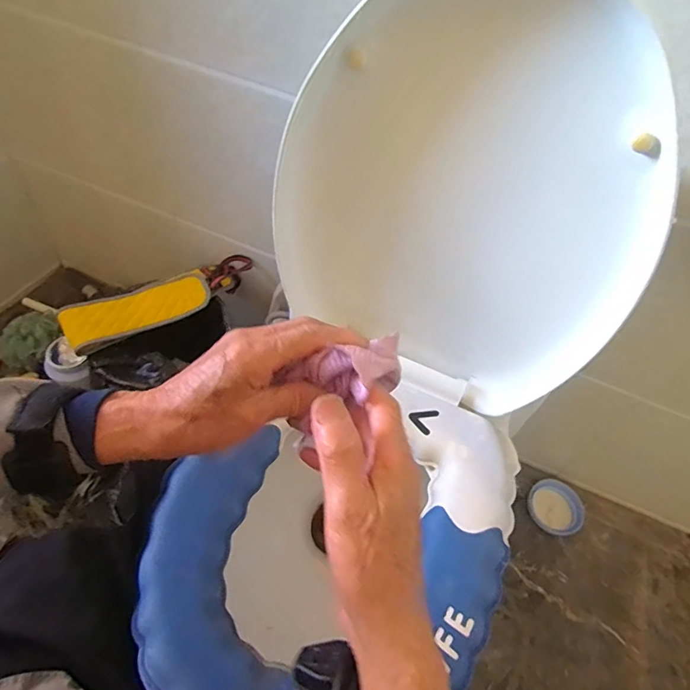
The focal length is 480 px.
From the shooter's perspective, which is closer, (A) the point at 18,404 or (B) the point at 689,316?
(A) the point at 18,404

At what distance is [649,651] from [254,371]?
945 mm

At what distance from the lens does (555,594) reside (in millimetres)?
860

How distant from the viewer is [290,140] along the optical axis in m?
0.462

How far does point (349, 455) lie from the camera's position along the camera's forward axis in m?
0.258

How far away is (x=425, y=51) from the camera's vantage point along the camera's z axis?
1.302ft

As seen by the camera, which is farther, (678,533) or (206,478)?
(678,533)

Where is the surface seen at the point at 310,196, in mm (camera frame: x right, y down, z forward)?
(-38, -162, 518)

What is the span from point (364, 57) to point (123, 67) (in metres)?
0.651

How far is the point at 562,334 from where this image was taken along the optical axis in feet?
1.616

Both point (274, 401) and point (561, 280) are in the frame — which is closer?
point (274, 401)

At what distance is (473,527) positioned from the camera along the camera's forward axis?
50.7cm

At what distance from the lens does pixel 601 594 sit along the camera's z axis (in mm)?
886

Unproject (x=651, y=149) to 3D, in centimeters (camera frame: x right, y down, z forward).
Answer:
(23.7, -15.2, 36.8)

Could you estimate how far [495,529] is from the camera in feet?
1.661

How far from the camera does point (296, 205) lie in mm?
524

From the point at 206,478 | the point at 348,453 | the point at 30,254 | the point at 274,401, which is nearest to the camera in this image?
the point at 348,453

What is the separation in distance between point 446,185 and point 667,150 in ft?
0.628

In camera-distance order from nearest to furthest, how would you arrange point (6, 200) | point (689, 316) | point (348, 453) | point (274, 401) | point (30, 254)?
point (348, 453) < point (274, 401) < point (689, 316) < point (6, 200) < point (30, 254)

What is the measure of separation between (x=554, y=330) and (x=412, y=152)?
0.771ft

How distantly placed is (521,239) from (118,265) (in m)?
1.134

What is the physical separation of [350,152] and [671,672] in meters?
0.987

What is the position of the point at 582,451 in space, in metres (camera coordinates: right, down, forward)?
(0.459, 0.206, 0.919)
